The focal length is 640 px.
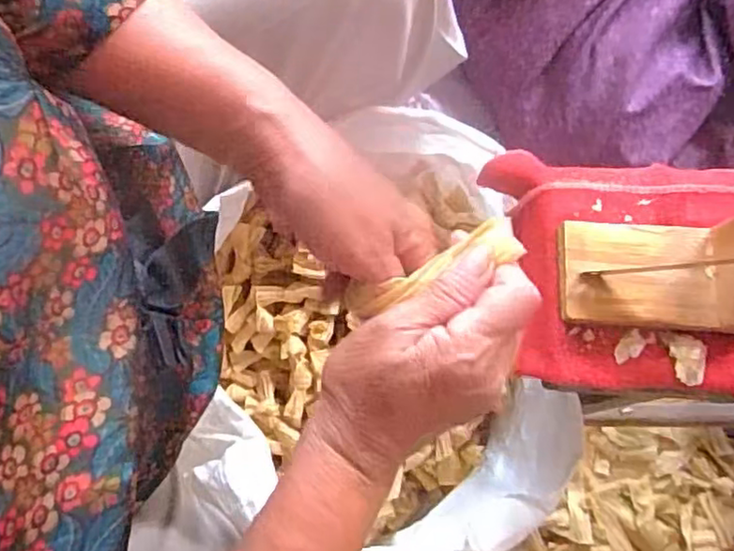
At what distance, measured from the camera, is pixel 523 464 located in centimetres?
55.4

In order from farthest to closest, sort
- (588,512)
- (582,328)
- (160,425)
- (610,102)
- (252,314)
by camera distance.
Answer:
1. (588,512)
2. (610,102)
3. (252,314)
4. (582,328)
5. (160,425)

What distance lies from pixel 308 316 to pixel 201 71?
13.09 inches

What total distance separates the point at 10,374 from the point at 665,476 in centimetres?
75.8

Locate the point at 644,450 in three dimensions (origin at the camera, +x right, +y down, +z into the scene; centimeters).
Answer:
(32.4, 20.3, 77.5)

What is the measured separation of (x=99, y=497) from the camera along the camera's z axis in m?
0.25

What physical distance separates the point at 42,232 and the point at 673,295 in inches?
13.27

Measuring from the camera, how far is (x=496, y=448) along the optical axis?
59.3 centimetres

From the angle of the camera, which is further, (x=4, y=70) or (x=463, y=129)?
(x=463, y=129)

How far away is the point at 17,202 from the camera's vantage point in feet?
0.67

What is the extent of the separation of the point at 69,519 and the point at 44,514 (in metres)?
0.01

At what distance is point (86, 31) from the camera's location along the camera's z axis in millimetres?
283

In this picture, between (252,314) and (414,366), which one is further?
(252,314)

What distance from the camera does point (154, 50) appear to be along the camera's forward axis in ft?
0.94

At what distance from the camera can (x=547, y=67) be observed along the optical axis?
0.72 m

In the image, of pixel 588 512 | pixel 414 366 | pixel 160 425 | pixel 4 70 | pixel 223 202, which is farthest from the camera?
pixel 588 512

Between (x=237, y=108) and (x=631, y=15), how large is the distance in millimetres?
548

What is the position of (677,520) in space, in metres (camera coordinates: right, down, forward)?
(0.355, 0.280, 0.767)

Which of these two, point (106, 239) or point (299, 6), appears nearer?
point (106, 239)

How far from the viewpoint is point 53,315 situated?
232 mm

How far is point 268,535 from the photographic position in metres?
0.30

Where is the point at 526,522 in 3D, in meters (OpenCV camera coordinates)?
(0.111, 0.172, 0.463)

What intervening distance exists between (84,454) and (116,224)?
89 mm
